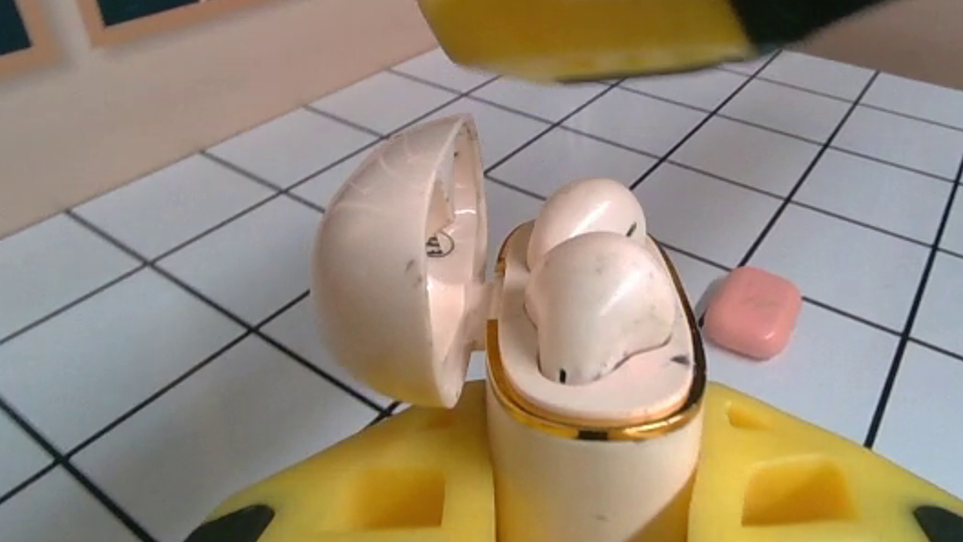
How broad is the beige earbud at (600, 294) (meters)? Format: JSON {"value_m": 0.013}
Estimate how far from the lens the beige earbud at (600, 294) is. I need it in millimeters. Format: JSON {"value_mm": 64}
